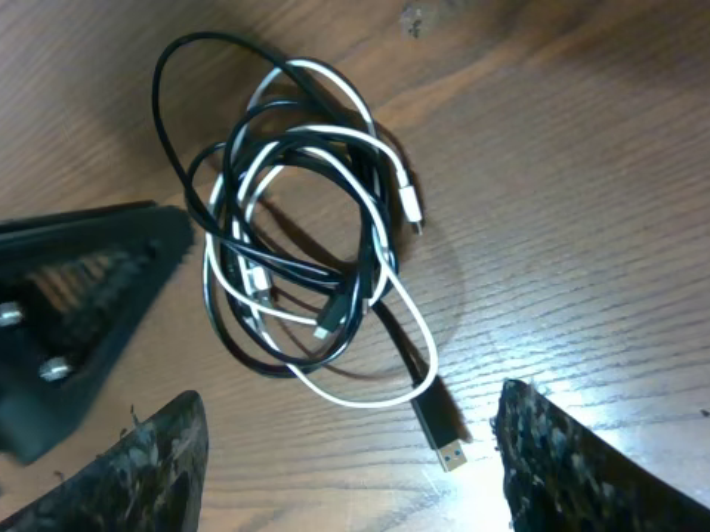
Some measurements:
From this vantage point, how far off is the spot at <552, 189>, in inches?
8.2
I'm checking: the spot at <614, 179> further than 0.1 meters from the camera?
Yes
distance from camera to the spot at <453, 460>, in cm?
25.2
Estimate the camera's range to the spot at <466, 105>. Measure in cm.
21.6
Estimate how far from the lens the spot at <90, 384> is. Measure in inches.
5.7
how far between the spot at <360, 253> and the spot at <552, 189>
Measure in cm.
9.0
